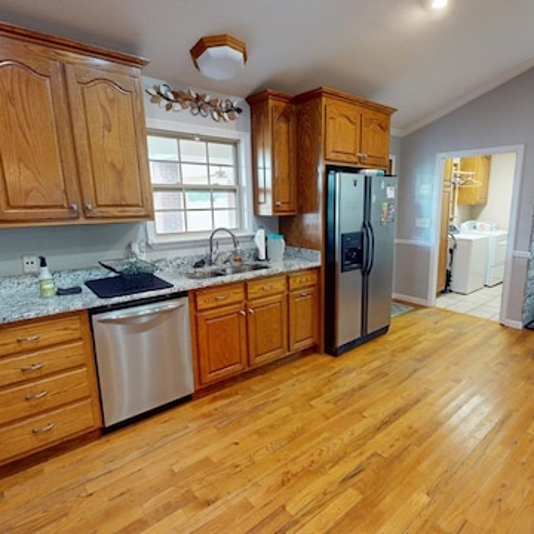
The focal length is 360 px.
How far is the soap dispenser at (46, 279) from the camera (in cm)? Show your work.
Edge pixels: (42, 256), (48, 297)
Real size ≈ 23.9 cm
Apparent size = sqrt((48 - 42)^2 + (297 - 256)^2) = 41 px
Distance from the camera = focal length * real size / apparent size = 360 * 23.9 / 41 = 209.9 cm
